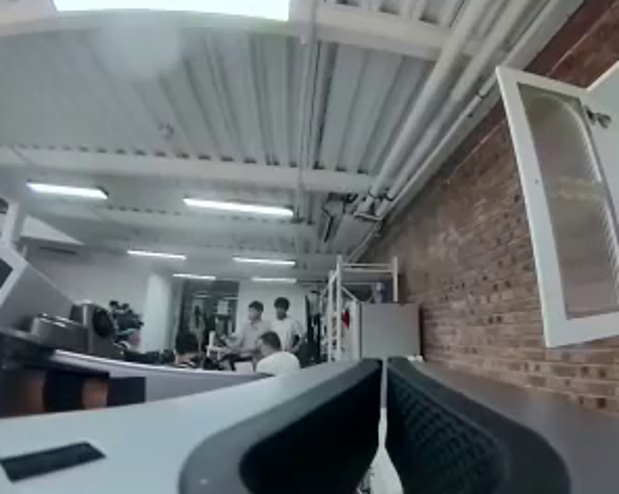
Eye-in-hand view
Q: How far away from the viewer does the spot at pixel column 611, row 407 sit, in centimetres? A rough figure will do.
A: 73
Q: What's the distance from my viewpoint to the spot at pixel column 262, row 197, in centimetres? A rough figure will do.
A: 406
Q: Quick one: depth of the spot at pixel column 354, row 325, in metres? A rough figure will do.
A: 2.48
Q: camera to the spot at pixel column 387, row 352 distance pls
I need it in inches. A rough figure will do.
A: 95
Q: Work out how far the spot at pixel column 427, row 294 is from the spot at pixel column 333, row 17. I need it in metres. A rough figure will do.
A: 2.11
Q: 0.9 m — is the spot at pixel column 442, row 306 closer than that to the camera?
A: nope
